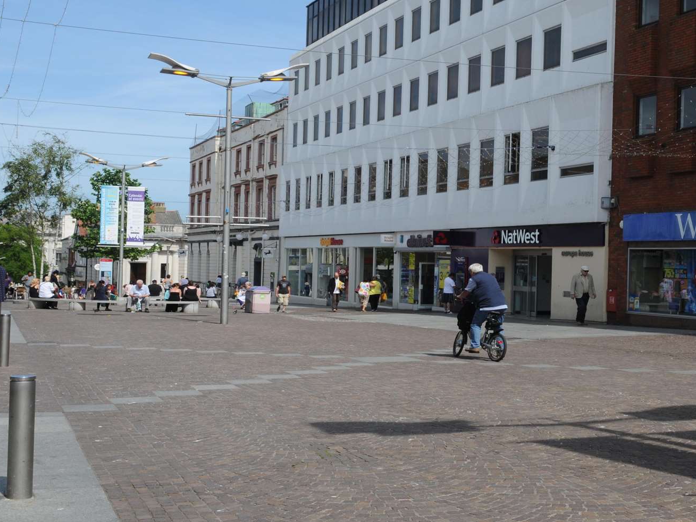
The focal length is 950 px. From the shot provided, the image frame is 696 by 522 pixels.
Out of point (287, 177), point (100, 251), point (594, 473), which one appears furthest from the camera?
point (100, 251)

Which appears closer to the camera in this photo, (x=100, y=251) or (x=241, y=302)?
(x=241, y=302)

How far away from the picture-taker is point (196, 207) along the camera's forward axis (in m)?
80.3

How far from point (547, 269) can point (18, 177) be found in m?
33.4

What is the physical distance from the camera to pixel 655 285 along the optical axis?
91.3ft

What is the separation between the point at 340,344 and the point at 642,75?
1389 centimetres

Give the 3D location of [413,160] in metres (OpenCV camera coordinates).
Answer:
(2.91, -4.45, 41.92)

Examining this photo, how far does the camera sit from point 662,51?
27.2 meters

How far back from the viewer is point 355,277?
47866 mm

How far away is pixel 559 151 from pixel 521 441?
2415 centimetres

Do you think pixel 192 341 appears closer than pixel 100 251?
Yes

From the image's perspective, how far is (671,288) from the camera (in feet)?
89.2

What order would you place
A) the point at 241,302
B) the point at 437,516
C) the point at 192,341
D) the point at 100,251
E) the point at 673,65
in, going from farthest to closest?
the point at 100,251
the point at 241,302
the point at 673,65
the point at 192,341
the point at 437,516

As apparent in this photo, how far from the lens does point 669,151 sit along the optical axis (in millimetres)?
26518

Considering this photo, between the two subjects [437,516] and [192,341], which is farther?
[192,341]

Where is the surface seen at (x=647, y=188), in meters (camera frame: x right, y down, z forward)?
(8.86, -2.13, 27.67)

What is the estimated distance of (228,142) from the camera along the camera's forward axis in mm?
27927

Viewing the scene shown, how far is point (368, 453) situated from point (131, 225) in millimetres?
35926

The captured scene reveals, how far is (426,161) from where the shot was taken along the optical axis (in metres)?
40.9

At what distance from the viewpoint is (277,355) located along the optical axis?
1702 cm

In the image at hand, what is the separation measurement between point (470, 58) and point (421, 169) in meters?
5.93

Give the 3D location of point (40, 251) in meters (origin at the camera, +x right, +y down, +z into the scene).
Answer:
(-20.59, -0.62, 64.18)

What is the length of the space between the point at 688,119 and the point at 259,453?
21.9 meters
